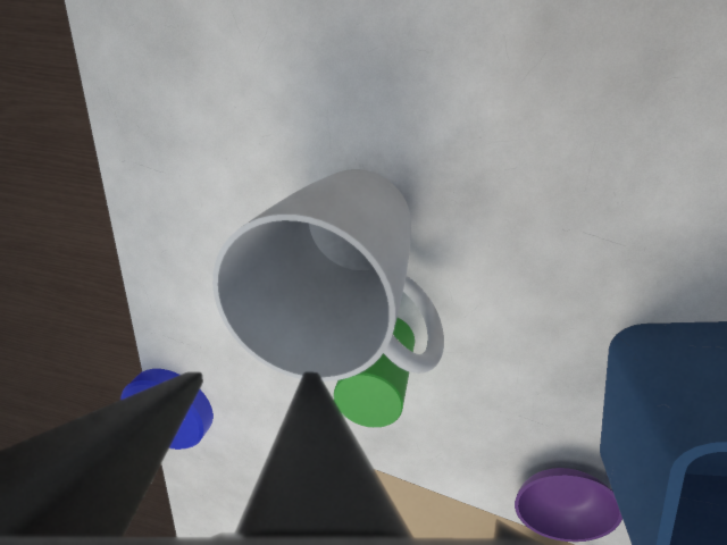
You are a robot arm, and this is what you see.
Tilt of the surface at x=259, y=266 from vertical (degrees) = 2
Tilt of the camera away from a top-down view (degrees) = 29
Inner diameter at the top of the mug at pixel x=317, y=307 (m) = 0.08
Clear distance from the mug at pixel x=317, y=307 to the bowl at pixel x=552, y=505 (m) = 0.17
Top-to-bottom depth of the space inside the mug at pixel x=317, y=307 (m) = 0.11
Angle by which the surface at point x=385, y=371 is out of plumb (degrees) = 0
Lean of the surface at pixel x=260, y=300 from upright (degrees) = 1
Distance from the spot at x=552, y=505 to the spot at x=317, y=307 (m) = 0.29
